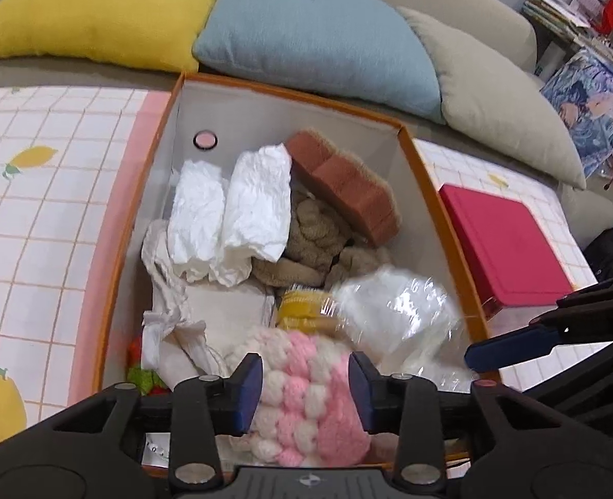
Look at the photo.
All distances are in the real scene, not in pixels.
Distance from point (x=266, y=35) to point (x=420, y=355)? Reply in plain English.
Straight-line distance, point (x=420, y=355) to point (x=266, y=35): 0.489m.
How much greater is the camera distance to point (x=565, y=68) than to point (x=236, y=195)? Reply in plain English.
Relative to point (x=236, y=195), point (x=565, y=68) is further back by 0.554m.
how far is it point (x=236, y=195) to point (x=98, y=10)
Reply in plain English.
Point (x=98, y=10) lies at a distance from point (x=236, y=195) of about 0.415m.
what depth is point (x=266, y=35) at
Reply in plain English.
The scene depth at point (x=266, y=35) is 0.495m.
